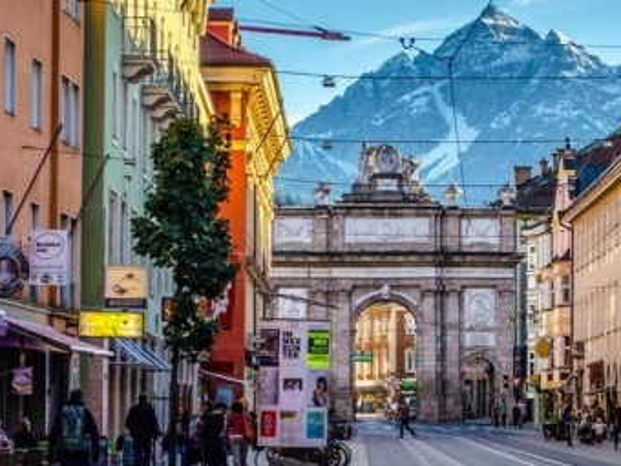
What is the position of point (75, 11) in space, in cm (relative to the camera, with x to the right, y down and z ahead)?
(-522, -492, 5195)

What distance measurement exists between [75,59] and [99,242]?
186 inches

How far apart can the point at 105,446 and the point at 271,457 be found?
223 inches

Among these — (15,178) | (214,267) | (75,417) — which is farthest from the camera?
(15,178)

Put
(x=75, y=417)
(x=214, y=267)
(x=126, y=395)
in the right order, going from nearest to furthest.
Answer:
(x=75, y=417)
(x=214, y=267)
(x=126, y=395)

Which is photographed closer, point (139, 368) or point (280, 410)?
point (280, 410)

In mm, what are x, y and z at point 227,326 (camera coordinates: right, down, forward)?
(-2805, 3150, 78970)

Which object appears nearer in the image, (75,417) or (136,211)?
(75,417)

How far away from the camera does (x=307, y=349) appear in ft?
173

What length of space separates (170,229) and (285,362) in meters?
19.3

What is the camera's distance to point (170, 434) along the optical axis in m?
31.6

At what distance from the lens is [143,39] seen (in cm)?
6104

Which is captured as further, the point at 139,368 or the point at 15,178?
the point at 139,368

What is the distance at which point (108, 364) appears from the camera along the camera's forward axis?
5683cm

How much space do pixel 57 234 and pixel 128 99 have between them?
19.1 meters

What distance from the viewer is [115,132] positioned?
56.7 m

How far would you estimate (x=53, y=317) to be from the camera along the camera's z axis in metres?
49.2

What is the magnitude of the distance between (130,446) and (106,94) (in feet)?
27.4

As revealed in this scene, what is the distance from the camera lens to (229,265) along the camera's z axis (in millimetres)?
34192

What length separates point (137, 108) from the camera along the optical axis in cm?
6197

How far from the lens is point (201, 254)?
108 ft

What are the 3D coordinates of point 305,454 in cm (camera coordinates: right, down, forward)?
(-10, 503, 5307)

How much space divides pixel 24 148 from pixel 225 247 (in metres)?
13.8
